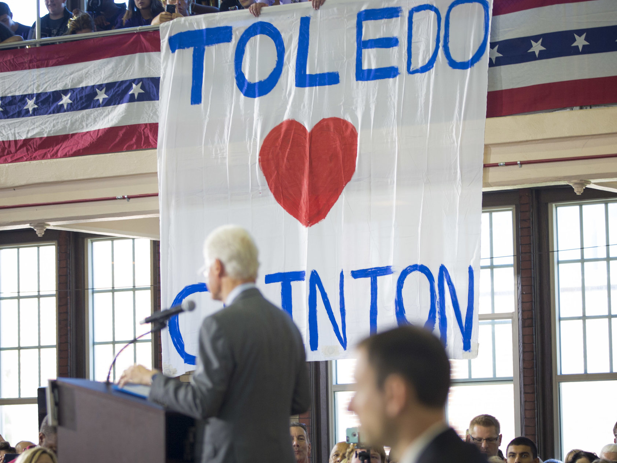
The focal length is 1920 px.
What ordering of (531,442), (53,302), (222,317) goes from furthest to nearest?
(53,302)
(531,442)
(222,317)

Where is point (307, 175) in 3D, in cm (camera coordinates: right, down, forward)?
(-1, -37, 1280)

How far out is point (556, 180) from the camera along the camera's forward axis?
12.7 m

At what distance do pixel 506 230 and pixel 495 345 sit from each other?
1.12m

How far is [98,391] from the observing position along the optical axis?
18.8 feet

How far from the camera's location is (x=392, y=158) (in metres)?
12.5

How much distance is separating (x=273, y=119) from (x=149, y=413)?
7.51 metres

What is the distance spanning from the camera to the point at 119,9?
16.7m

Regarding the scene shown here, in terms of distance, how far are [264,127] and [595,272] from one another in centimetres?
590

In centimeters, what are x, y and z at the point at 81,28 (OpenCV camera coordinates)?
(-189, -169, 1604)

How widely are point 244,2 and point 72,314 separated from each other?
24.9 feet

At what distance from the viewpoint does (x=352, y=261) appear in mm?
12424

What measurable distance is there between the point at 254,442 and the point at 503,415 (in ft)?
42.5

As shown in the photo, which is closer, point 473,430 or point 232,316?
point 232,316

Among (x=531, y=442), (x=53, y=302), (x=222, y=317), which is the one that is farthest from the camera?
(x=53, y=302)

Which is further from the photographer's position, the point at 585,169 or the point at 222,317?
the point at 585,169

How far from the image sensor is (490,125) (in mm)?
12611

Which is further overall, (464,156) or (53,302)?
(53,302)

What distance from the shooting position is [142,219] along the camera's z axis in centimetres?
1721

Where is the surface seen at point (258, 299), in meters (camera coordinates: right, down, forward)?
(-0.15, 0.21, 5.87)

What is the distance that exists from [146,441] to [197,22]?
27.0 feet

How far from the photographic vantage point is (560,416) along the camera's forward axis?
18.1m

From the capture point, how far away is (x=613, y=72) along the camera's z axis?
39.9 ft
